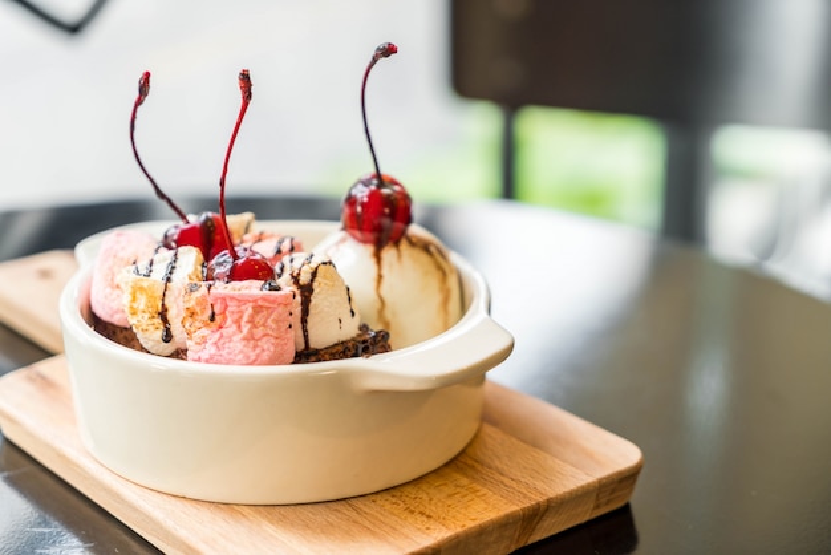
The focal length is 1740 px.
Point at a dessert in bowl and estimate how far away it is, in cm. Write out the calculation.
Location: (275, 347)
Edge pixels: (68, 351), (510, 347)
Size in the image = sqrt((510 - 68)**2 + (351 - 347)**2) = 442 px
True size ~ 13.8 cm
Depth = focal length * true size / size in the image = 1740 * 13.8 / 442 = 54.3 cm
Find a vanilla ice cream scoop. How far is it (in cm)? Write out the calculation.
Location: (400, 283)
Edge pixels: (324, 239), (458, 319)
Size in the image = sqrt((458 - 324)**2 + (319 - 239)**2) = 156 px
True size ~ 5.4 cm
Depth = focal length * true size / size in the image = 1740 * 5.4 / 156 = 60.2 cm
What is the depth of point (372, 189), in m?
0.60
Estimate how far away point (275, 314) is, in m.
0.53
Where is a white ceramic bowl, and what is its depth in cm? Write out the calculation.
Location: (279, 408)
Edge pixels: (76, 408), (482, 400)
Size in the image = sqrt((482 - 76)**2 + (408 - 400)**2) = 406 px
True size ~ 12.4 cm
Depth = focal length * true size / size in the image = 1740 * 12.4 / 406 = 53.1 cm
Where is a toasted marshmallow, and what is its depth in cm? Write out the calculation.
Location: (159, 298)
Edge pixels: (148, 349), (171, 250)
Size in the image = sqrt((171 - 148)**2 + (349 - 250)**2) = 102 px
True size ~ 3.2 cm
Depth = focal length * true size / size in the image = 1740 * 3.2 / 102 = 54.6 cm
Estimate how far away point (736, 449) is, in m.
0.60
